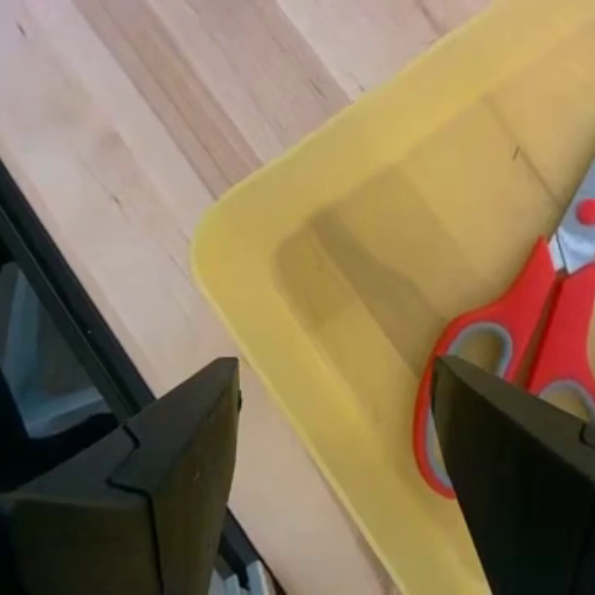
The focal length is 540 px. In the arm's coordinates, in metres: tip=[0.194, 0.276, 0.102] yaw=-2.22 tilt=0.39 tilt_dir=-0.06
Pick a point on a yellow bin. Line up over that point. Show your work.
Yellow bin: at (316, 265)
Where the gripper would land: (383, 330)
Gap right in the image ≈ -0.027 m
Gap up in the image ≈ 0.026 m
Image right, in the arm's axes = (cos(yaw), sin(yaw)) = (cos(-2.22), sin(-2.22)) = (-0.605, -0.797)
Image up, in the arm's axes = (-sin(yaw), cos(yaw)) = (0.797, -0.605)
Move = gap right × image right + gap up × image up = -0.027 × (-0.605, -0.797) + 0.026 × (0.797, -0.605) = (0.037, 0.006) m
Goal = tip + move = (0.194, 0.276) + (0.037, 0.006) = (0.231, 0.282) m
Length of the move = √(0.037² + 0.006²) = 0.037 m
Lined up before moving (within 0.02 m)? 0.037 ≥ 0.02, so no
